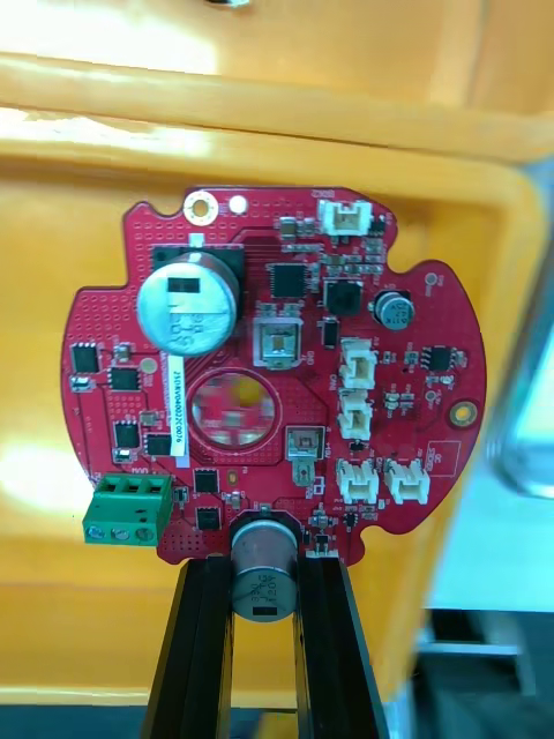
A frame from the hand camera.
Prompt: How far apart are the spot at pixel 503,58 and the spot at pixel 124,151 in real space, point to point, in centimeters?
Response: Approximately 17.7 centimeters.

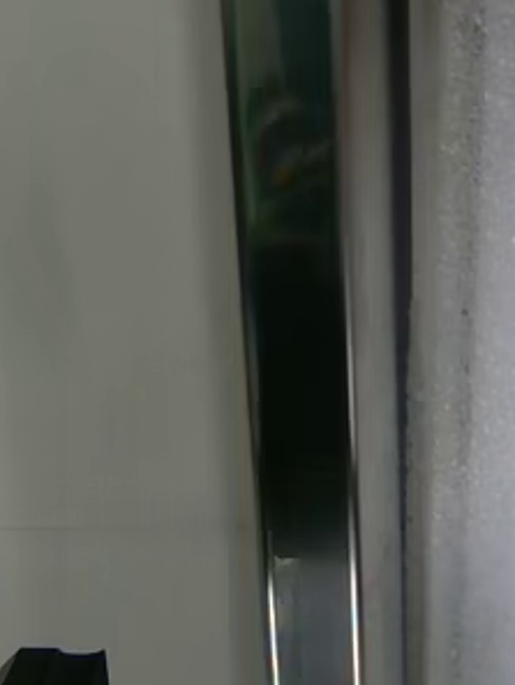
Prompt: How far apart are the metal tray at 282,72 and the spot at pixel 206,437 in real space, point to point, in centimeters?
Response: Approximately 6.6 centimeters.

